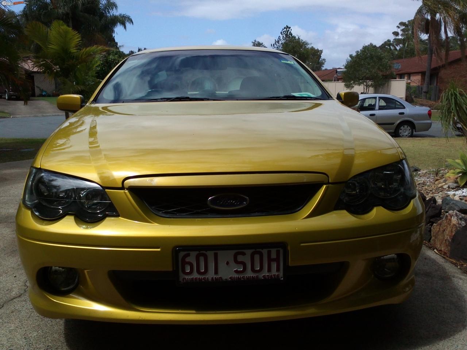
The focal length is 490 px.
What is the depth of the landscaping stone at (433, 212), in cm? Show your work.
Opposite edges: (431, 196), (433, 223)
True size ≈ 20.8 cm
Size in pixels = √((433 − 431)² + (223 − 196)²) = 27 px
Distance = focal length × true size / size in pixels = 490 × 20.8 / 27 = 377.5 cm
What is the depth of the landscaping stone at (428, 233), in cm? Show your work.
Opposite edges: (429, 223), (427, 242)
True size ≈ 14.4 cm
Size in pixels = √((429 − 427)² + (242 − 223)²) = 19 px
Distance = focal length × true size / size in pixels = 490 × 14.4 / 19 = 371.4 cm
